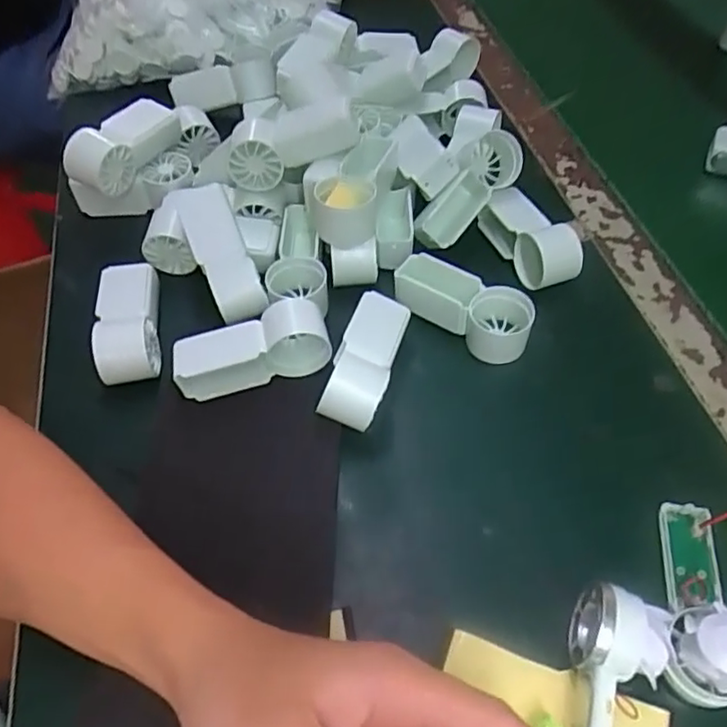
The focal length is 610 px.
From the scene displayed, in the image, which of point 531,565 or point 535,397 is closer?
point 531,565

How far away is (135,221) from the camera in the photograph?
0.484 meters

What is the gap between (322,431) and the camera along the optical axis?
0.369 meters

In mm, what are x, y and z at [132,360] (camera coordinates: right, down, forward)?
(-140, -2, 371)

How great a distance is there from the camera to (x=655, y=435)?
36.3cm

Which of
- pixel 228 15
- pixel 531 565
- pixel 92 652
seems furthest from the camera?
pixel 228 15

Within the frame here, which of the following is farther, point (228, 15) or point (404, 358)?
point (228, 15)

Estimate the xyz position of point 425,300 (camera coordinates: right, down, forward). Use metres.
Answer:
(0.040, -0.041, 0.399)

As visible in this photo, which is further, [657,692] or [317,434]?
[317,434]

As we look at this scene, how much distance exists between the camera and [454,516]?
33.9 centimetres

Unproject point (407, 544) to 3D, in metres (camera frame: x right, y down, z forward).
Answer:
(0.024, 0.098, 0.329)

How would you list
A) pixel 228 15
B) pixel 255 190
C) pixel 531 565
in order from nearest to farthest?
pixel 531 565 → pixel 255 190 → pixel 228 15

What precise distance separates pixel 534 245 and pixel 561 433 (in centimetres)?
13.1

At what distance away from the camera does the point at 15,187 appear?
113.5 cm

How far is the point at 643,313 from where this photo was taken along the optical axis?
1.389 feet

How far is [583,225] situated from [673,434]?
18.7 cm

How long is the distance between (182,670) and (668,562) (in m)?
0.237

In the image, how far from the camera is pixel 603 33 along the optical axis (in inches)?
34.05

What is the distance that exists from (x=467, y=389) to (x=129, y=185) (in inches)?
11.56

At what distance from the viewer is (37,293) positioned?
36.59 inches

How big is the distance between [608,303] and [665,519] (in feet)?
0.535

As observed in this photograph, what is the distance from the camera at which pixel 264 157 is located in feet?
1.371

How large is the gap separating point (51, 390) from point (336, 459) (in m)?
0.187
